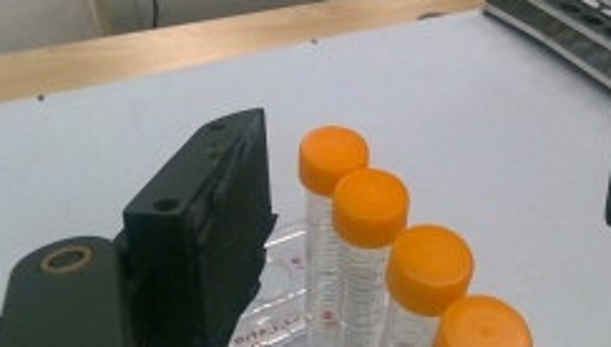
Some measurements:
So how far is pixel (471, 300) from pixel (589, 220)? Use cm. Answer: 22.3 cm
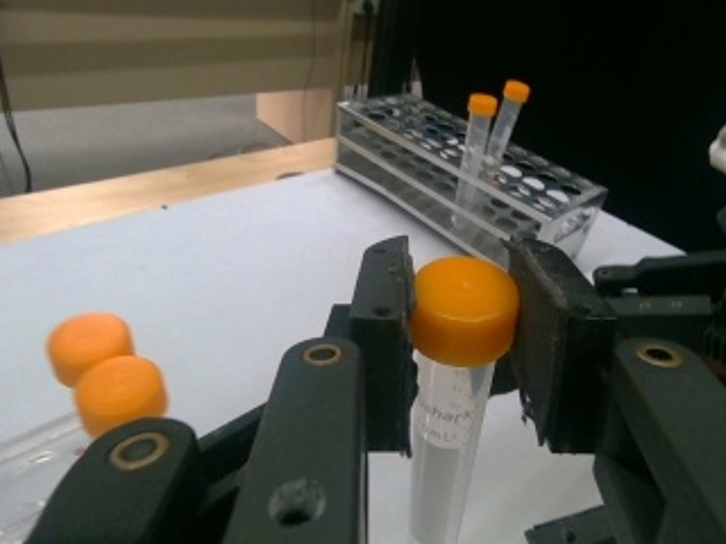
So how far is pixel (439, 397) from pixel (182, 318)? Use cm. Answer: 25.6 cm
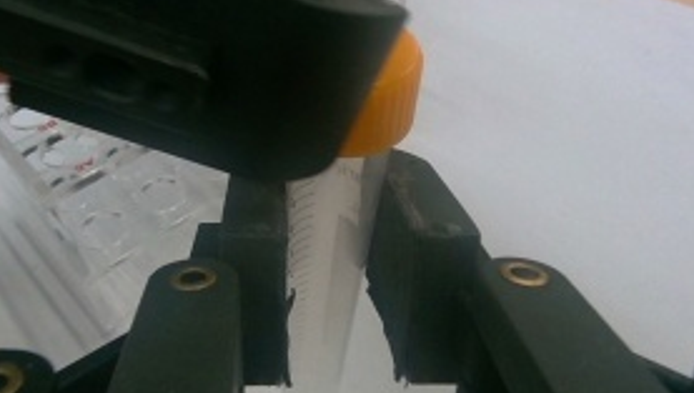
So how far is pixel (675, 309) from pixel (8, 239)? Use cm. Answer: 26.0 cm
